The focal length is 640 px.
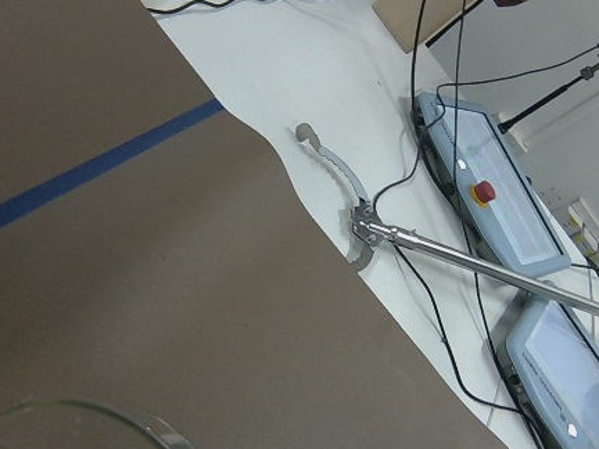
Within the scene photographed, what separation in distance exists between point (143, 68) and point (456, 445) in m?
0.328

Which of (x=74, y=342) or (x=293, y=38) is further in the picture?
(x=293, y=38)

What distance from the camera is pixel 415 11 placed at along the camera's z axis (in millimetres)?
971

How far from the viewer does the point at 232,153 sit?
1.410 feet

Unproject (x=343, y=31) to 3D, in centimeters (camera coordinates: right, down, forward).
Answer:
(6.1, -26.8, 89.6)

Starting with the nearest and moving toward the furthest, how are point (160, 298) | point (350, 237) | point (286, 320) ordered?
point (160, 298)
point (286, 320)
point (350, 237)

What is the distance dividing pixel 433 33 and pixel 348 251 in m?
0.475

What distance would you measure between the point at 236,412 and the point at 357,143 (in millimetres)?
496

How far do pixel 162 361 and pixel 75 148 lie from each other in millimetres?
121

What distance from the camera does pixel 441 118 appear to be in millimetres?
874

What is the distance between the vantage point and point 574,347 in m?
0.839

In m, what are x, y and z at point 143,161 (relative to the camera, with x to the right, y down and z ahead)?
(-0.089, -0.036, 0.375)

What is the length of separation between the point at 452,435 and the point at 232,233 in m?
0.211

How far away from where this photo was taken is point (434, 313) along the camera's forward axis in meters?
0.710

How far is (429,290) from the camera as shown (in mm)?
701

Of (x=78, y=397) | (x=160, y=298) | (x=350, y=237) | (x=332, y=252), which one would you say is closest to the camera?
(x=78, y=397)

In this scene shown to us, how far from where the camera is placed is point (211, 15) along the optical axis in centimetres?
70.1

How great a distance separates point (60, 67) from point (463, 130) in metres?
0.670

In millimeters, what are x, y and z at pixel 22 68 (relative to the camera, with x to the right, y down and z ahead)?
(-146, -82, 350)

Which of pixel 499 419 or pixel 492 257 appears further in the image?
pixel 492 257

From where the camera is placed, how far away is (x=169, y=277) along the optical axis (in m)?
0.347

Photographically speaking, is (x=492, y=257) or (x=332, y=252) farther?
(x=492, y=257)

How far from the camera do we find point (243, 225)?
404 millimetres
